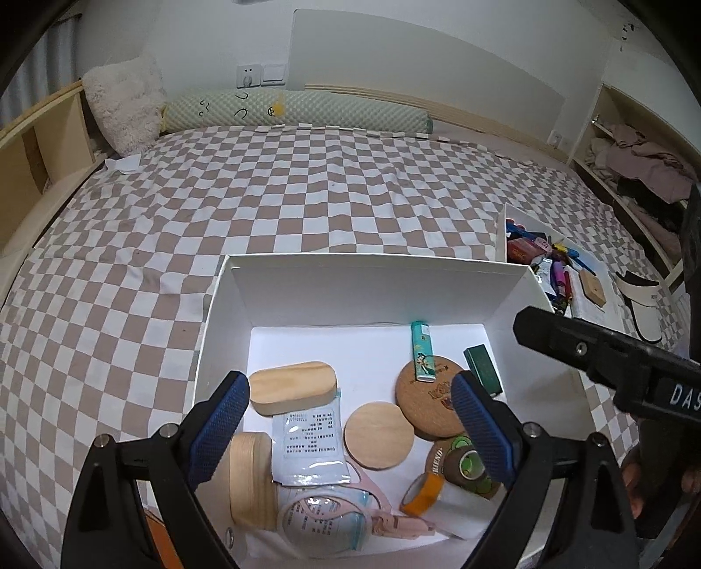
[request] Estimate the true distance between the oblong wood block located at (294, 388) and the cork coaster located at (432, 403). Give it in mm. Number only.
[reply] 134
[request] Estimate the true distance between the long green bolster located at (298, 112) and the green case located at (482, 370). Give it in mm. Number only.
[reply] 798
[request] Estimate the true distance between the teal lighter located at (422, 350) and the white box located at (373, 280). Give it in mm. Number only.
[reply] 97
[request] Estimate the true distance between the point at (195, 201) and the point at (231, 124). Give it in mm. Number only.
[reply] 401
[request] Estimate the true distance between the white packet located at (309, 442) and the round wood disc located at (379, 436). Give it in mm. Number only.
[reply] 64
